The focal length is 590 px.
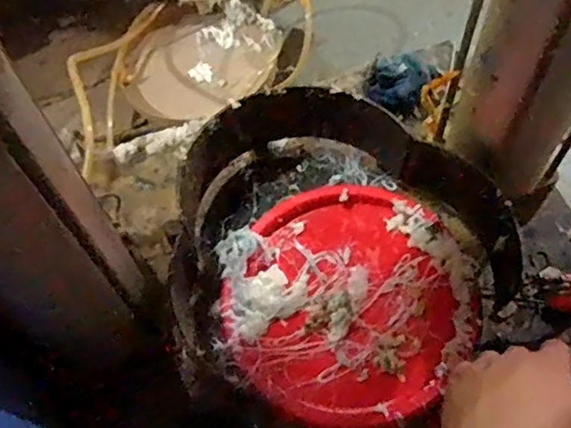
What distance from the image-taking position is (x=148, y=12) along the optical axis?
3.884 feet

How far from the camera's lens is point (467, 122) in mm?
664

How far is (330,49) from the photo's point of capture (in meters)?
1.228

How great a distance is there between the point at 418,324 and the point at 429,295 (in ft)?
0.125

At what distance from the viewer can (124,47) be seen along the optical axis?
3.772 ft

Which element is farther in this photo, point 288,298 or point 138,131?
point 138,131

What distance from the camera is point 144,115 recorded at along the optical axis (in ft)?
3.629

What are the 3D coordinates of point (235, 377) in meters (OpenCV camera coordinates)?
(-0.054, 0.189, 0.667)

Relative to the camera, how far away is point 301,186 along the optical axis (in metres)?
0.811

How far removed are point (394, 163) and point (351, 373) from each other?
28.6 cm

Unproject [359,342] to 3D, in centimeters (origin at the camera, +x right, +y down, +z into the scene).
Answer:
(8.9, 15.2, 67.3)

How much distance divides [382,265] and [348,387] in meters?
0.159

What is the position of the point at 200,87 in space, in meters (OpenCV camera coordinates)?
(-0.147, -0.227, 1.119)

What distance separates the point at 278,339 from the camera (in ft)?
2.238

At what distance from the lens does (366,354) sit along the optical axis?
664 mm

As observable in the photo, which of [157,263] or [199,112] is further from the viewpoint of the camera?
[199,112]

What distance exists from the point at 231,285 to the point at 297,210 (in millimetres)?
130

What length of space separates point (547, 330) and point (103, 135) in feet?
2.620

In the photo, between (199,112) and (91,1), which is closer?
(199,112)

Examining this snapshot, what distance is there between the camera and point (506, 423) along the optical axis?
330 mm

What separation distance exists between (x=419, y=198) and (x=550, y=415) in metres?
0.466

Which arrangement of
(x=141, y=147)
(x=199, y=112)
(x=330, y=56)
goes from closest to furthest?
1. (x=141, y=147)
2. (x=199, y=112)
3. (x=330, y=56)

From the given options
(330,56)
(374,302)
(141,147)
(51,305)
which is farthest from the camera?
(330,56)
